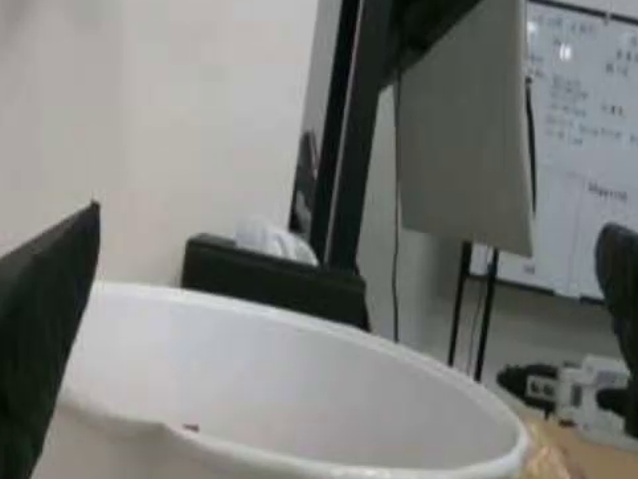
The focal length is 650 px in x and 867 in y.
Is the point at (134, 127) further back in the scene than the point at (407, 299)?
no

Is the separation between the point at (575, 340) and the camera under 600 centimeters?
yes

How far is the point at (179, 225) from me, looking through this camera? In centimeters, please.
82 centimeters

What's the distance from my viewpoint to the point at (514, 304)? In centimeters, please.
311 centimeters

